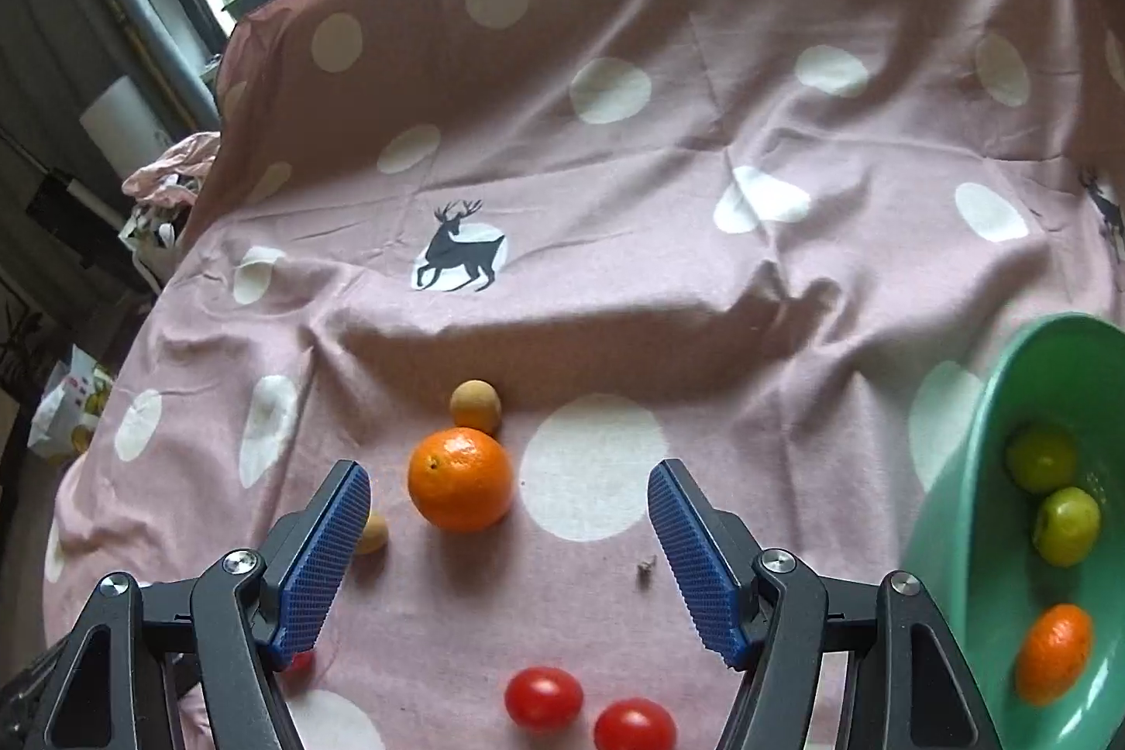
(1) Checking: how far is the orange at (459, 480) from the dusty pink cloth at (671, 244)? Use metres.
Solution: My estimate is 0.172 m.
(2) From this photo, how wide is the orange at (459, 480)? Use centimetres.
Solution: 4.4 cm or so.
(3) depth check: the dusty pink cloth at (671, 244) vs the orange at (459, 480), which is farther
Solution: The dusty pink cloth, I'd say.
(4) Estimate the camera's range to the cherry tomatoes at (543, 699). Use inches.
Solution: About 5.2 in from the camera.
